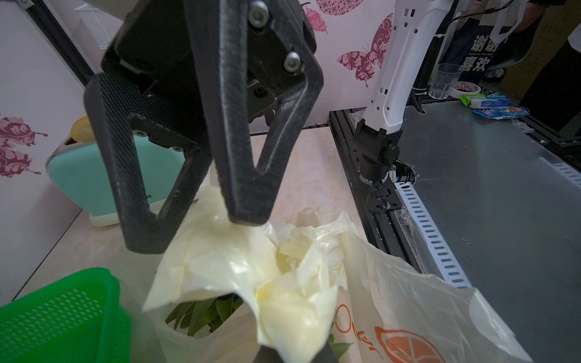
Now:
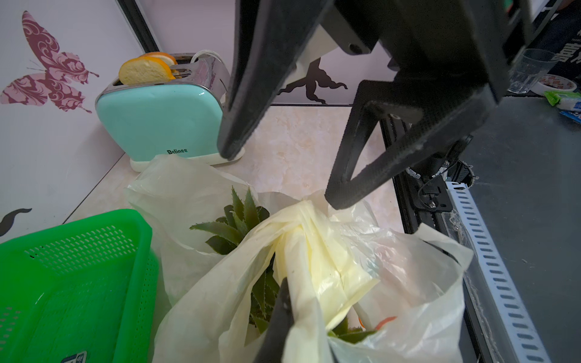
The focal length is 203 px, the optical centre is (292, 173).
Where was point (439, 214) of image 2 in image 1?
[392, 213]
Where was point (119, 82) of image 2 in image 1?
[71, 140]
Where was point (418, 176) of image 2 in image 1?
[370, 182]
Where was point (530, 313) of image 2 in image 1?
[472, 283]
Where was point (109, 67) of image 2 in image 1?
[59, 127]
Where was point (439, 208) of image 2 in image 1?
[391, 208]
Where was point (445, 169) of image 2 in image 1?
[393, 172]
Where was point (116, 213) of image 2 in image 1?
[77, 275]
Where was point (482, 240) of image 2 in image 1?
[428, 228]
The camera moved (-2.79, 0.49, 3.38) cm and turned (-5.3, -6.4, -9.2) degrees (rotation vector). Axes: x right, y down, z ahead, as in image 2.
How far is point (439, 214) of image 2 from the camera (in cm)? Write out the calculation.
Match in image 1: (392, 213)
Lens distortion: small
Without the rotation = (392, 213) rotated by (5.3, 6.4, 9.2) degrees = (413, 214)
Shift in x = 413 − 439 = -26 px
Pixels from centre = 413 − 292 = 121 px
Depth = (focal length × move right − pixels from centre × move ahead) / shift = (203 × (-2.79) − 121 × 3.38) / (-26) = (-566.37 − 408.98) / (-26) = -975.35 / (-26) = 37.5 cm
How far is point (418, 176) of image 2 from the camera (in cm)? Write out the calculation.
Match in image 1: (370, 182)
Lens distortion: small
Without the rotation = (370, 182) rotated by (5.3, 6.4, 9.2) degrees = (396, 178)
Shift in x = 396 − 418 = -22 px
Pixels from centre = 396 − 292 = 104 px
Depth = (focal length × move right − pixels from centre × move ahead) / shift = (203 × (-2.79) − 104 × 3.38) / (-22) = (-566.37 − 351.52) / (-22) = -917.89 / (-22) = 41.7 cm
